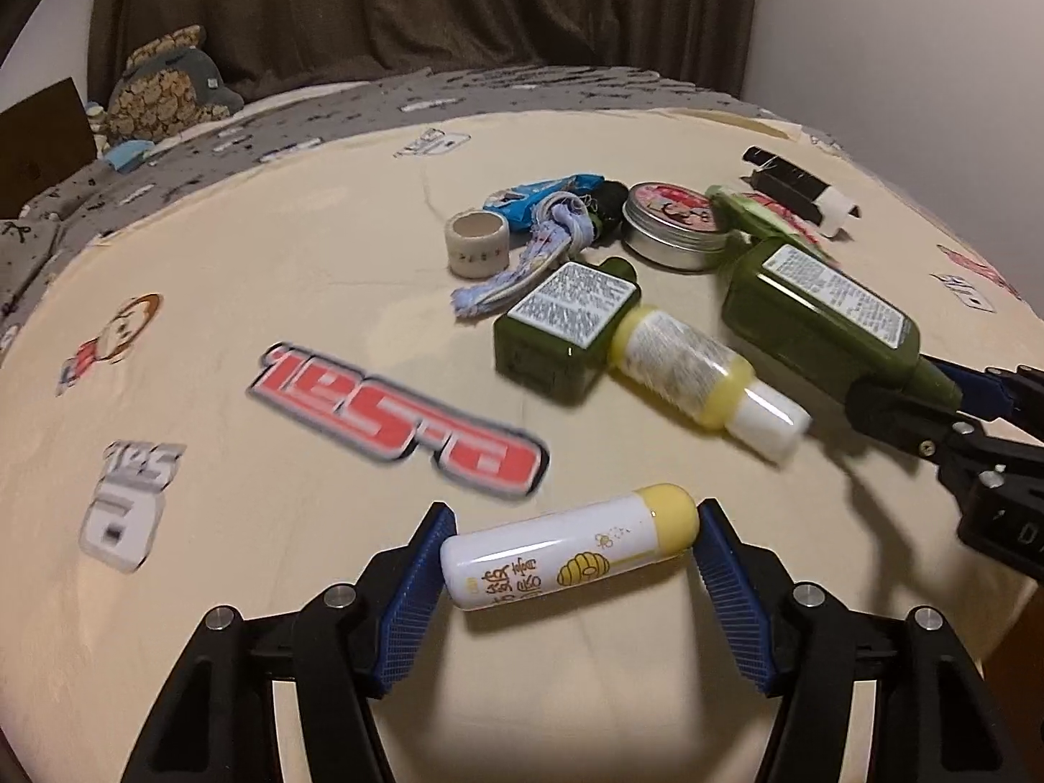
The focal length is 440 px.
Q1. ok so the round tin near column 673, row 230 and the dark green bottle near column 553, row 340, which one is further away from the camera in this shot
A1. round tin

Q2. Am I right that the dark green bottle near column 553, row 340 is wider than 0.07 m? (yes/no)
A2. No.

